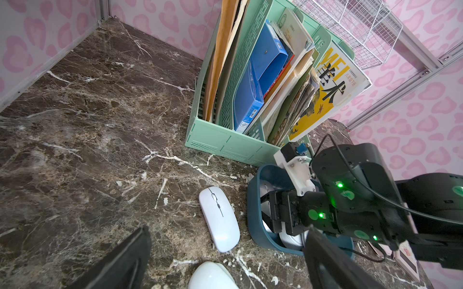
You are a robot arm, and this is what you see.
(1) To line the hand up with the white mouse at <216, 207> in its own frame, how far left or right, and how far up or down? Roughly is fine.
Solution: 2 centimeters left, 15 centimeters down
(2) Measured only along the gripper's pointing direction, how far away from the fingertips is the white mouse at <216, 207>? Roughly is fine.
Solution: 16 centimeters
